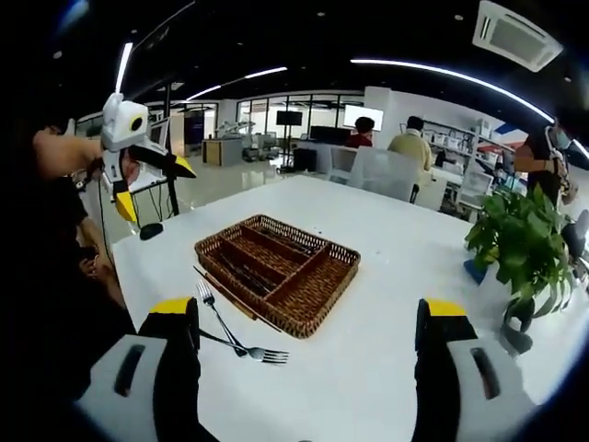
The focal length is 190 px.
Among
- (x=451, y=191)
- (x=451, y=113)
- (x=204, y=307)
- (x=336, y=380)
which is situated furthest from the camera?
(x=451, y=113)

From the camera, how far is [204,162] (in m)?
5.351

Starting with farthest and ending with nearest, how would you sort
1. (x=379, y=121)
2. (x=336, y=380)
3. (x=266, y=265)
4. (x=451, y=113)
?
1. (x=451, y=113)
2. (x=379, y=121)
3. (x=266, y=265)
4. (x=336, y=380)

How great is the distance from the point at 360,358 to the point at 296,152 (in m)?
4.800

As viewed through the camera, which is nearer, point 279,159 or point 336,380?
point 336,380

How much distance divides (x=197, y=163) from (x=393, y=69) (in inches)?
239.02

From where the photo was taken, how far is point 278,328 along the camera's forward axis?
1.043 ft

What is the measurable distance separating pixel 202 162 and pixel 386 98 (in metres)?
5.800

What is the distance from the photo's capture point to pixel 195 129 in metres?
5.562

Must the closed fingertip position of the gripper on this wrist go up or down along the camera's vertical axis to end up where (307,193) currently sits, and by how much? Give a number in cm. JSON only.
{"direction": "up", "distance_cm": 17.0}

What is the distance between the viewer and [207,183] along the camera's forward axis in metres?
3.662

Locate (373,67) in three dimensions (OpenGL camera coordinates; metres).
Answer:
(1.597, 3.467, -3.403)

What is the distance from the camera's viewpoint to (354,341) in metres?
0.300

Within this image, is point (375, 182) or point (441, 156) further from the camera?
point (441, 156)

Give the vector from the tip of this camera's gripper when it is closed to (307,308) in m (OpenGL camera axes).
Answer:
(-0.006, -0.134, -0.237)

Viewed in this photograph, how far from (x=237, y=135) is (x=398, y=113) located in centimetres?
460.3

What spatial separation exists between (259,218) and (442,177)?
110.31 inches

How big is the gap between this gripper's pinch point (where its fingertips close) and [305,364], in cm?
23.0

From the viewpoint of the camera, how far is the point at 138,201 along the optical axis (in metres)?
2.669

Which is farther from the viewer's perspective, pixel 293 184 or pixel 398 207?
pixel 293 184

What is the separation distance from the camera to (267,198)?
951 millimetres

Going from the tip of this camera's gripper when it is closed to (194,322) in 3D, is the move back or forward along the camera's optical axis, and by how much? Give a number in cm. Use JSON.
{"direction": "back", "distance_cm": 5.0}

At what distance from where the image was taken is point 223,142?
15.172 feet

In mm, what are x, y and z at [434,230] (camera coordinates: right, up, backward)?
(614, -75, -775)

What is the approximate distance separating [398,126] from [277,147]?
3637 millimetres

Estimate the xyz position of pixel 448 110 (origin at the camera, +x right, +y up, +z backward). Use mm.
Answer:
(3613, 2623, -3376)

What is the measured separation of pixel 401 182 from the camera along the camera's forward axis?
112.6 cm
